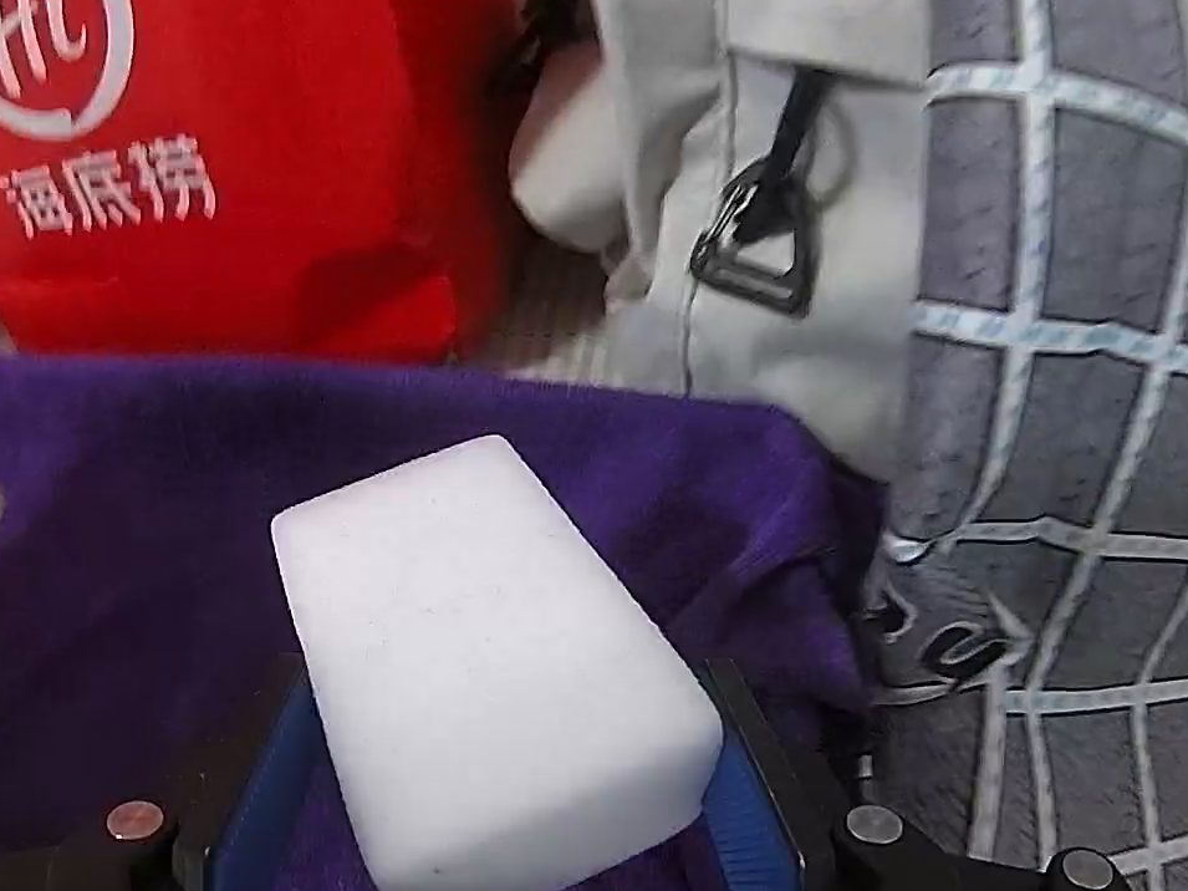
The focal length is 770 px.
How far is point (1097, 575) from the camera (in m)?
0.13
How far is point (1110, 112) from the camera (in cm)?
8.9
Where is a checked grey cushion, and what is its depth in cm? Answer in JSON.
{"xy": [1113, 301], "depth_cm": 10.3}
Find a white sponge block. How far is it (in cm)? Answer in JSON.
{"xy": [520, 733], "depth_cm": 9.5}
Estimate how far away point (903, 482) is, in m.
0.13
